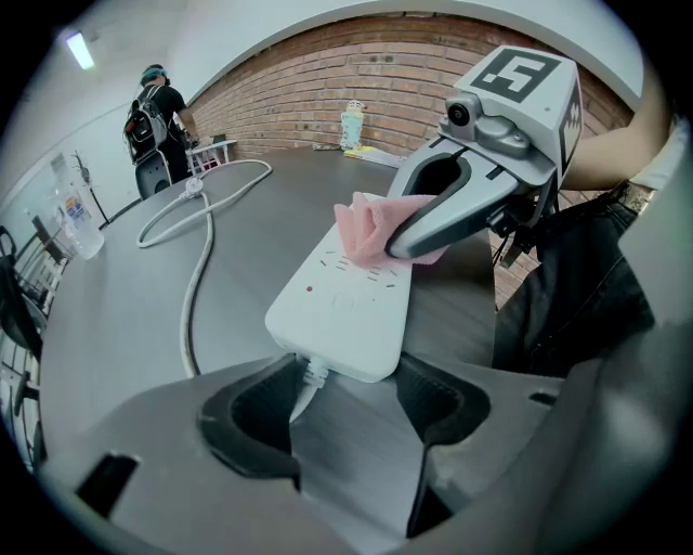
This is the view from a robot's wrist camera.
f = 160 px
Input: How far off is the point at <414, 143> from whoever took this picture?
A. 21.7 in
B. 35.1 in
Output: A.
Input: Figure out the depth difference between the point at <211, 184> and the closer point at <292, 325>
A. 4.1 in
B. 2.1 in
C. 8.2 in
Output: C.
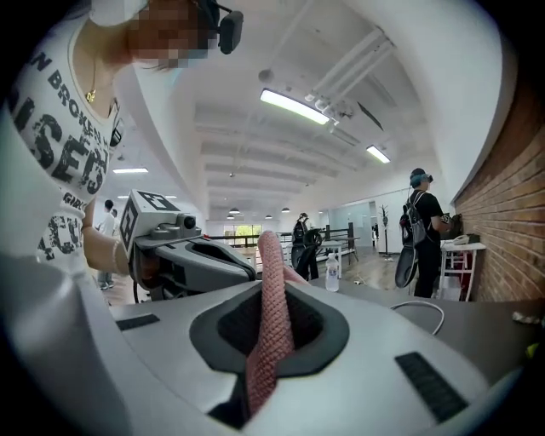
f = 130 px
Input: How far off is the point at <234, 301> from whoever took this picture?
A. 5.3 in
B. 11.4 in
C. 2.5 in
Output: C.
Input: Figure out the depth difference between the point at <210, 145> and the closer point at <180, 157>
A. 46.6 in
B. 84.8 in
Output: A.
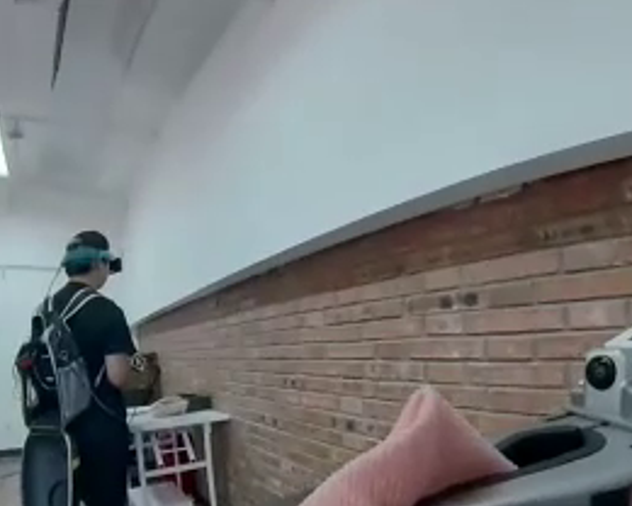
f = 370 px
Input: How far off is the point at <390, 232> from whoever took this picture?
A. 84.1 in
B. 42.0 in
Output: B.
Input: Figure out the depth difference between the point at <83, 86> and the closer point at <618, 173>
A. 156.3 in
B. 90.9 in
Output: B.
